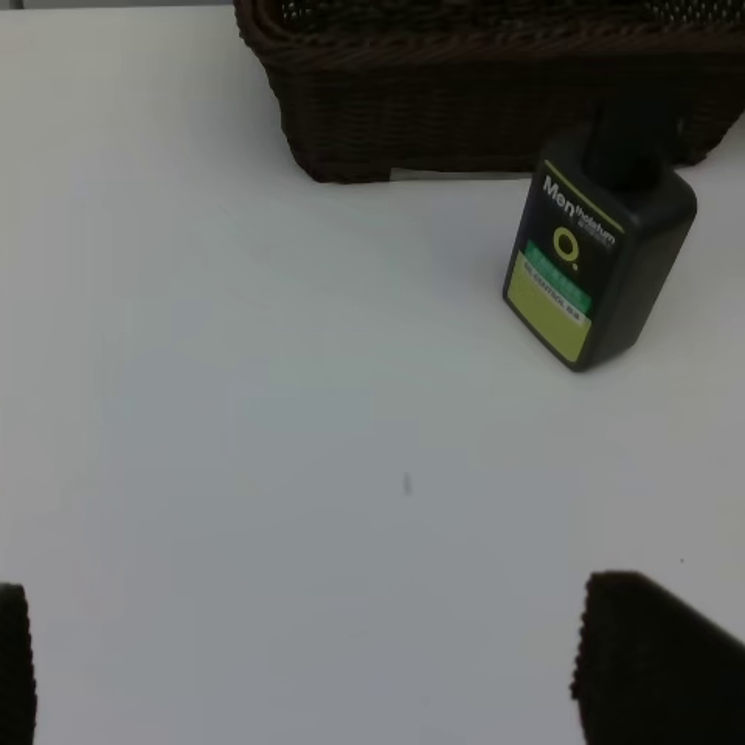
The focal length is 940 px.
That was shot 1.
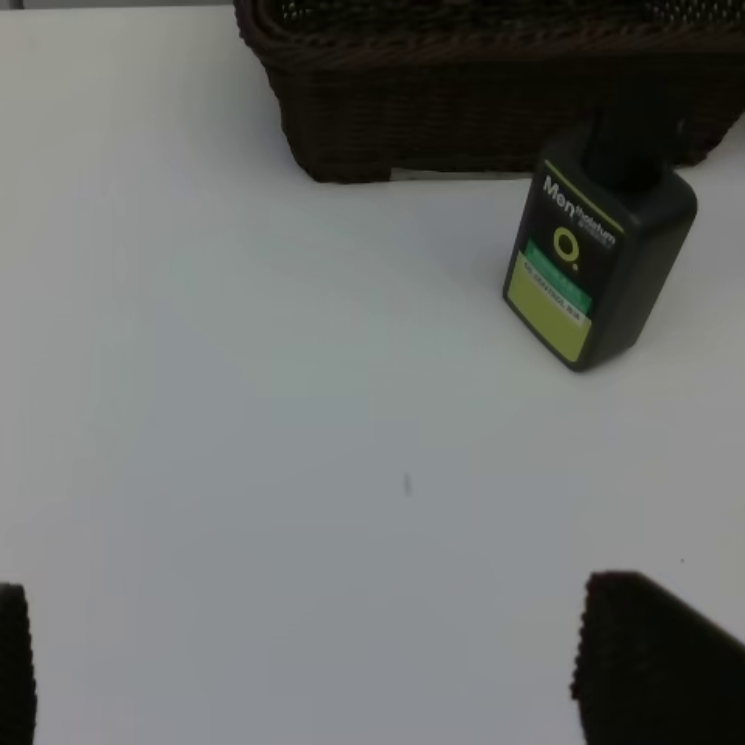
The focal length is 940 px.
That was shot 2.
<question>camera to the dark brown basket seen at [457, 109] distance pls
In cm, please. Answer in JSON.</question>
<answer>{"result_cm": 47.5}</answer>
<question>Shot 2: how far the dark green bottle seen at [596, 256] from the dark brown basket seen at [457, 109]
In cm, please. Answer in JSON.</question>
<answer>{"result_cm": 13.2}</answer>
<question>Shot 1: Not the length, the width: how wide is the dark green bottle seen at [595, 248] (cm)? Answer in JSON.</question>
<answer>{"result_cm": 6.5}</answer>
